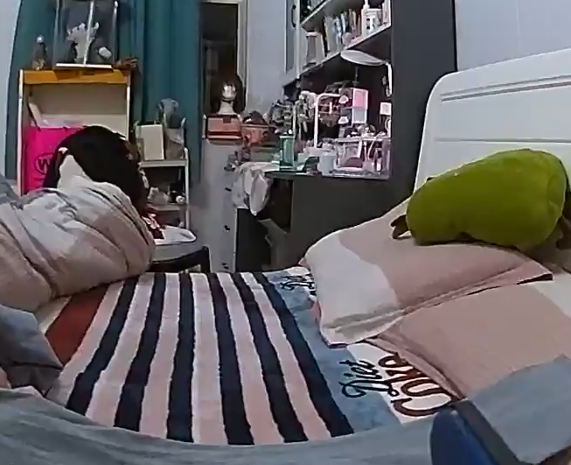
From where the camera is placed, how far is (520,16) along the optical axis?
1377 millimetres

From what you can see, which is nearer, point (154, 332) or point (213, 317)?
point (154, 332)

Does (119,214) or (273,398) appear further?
(119,214)

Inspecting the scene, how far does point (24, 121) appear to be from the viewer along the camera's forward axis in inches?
105.98

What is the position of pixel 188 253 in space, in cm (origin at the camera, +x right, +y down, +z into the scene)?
(-37.8, 8.2, 207.4)

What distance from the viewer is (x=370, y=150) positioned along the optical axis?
2.093 meters

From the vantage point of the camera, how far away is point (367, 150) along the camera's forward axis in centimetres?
210.7

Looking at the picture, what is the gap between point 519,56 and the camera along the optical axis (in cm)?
140.3

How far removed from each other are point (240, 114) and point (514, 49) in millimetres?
2000

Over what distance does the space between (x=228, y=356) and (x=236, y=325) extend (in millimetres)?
186

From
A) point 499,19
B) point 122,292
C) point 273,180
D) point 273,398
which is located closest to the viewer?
point 273,398

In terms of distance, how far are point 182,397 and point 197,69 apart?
2569 mm

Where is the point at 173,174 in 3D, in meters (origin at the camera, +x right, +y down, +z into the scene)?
(-0.627, -0.328, 2.975)

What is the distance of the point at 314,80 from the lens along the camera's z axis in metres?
2.736

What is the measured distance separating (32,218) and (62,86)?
2.017m

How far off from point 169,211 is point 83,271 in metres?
1.789

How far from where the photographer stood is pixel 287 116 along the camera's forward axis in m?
2.987

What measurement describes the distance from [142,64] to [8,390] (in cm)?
273.1

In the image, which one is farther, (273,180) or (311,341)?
(273,180)

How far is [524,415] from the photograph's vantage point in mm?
560

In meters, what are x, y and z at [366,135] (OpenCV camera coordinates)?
(0.335, -0.391, 2.141)

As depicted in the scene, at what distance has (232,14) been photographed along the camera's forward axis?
3172 millimetres

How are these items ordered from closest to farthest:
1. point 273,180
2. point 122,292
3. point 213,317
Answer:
point 213,317
point 122,292
point 273,180
